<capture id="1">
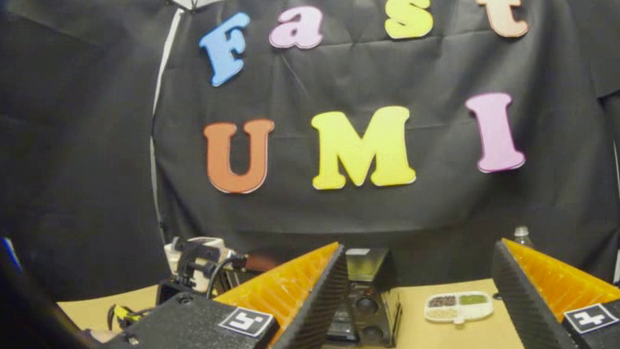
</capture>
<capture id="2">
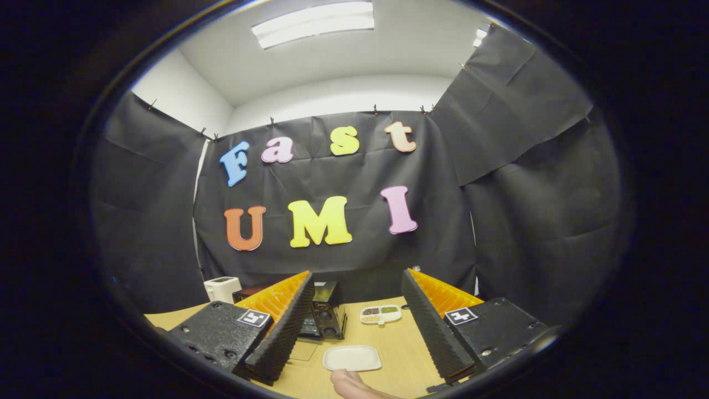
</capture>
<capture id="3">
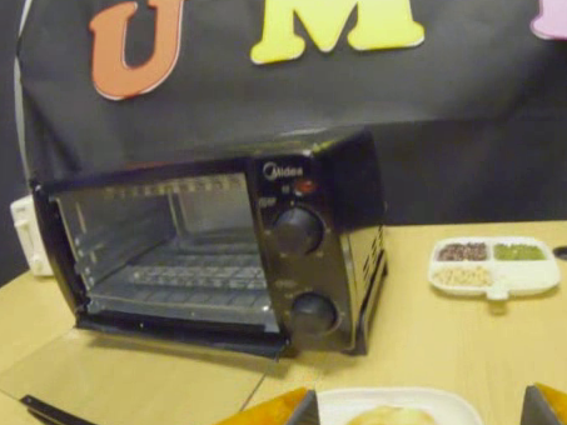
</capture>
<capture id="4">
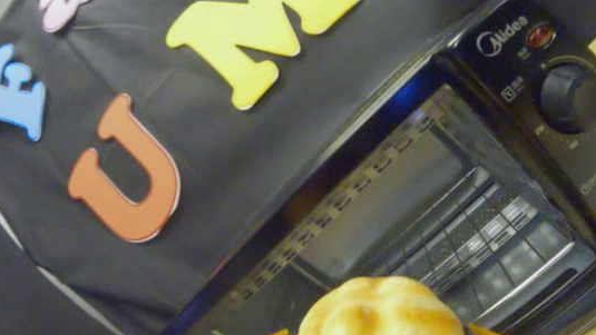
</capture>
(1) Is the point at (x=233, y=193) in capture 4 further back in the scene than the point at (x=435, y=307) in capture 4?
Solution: Yes.
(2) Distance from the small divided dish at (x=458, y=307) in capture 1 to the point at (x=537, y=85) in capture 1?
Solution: 88.4 cm.
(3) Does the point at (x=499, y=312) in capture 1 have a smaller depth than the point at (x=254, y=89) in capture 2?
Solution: Yes.
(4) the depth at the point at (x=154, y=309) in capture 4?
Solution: 79.4 cm.
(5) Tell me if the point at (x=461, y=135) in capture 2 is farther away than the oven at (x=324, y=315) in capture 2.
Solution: Yes.
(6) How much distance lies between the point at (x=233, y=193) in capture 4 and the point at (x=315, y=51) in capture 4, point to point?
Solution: 34.8 cm.
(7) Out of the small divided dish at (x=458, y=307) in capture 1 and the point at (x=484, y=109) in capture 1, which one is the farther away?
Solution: The point at (x=484, y=109) in capture 1.
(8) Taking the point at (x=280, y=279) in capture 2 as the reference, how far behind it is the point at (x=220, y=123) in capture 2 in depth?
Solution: 58.5 cm.
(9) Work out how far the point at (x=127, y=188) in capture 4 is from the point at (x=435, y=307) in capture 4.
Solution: 77.7 cm.
